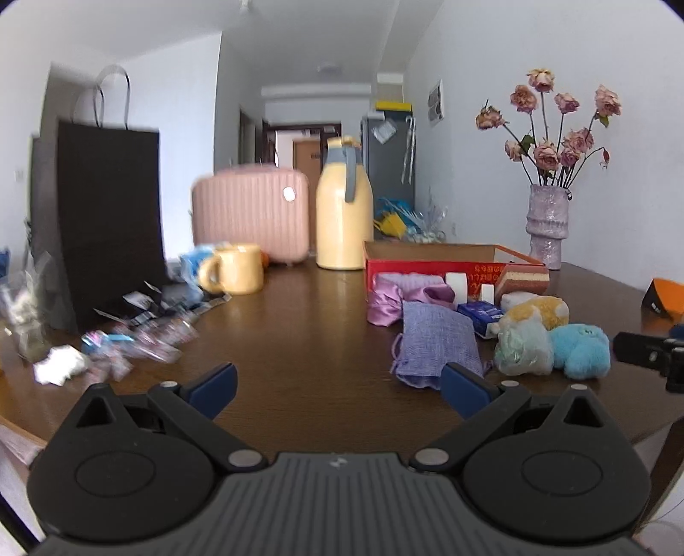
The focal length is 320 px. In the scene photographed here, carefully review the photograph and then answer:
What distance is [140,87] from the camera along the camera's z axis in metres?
2.421

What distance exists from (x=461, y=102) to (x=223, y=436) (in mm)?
2303

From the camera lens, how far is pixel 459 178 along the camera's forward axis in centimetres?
202.0

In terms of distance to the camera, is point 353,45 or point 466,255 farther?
point 353,45

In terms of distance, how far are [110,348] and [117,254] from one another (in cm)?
20.9

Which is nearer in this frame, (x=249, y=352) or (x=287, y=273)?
(x=249, y=352)

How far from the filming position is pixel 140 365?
30.4cm

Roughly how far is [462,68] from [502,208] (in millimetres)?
1072

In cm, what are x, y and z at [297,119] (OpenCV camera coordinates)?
(-67.9, -262.6, 454.6)

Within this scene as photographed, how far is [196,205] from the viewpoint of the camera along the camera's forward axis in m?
0.732

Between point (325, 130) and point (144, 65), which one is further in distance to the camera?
point (325, 130)

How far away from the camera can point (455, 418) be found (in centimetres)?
23.6

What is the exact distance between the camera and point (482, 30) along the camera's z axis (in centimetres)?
125.3

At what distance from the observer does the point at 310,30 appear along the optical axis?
2.483 metres

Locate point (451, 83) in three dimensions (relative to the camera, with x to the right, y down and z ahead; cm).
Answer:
(81.9, -149.1, 190.9)

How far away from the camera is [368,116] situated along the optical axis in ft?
10.065

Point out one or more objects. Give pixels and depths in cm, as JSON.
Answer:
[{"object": "blue plush", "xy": [581, 350], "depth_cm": 26.7}, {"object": "yellow mug", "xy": [235, 269], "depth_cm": 56.3}, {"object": "red cardboard box", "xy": [431, 267], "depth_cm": 50.2}, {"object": "pale green plush", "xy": [521, 348], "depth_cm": 27.5}, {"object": "purple cloth pouch", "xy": [436, 346], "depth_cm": 30.3}, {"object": "yellow plush", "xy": [543, 310], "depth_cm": 33.3}]

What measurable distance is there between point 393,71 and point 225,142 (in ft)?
7.322
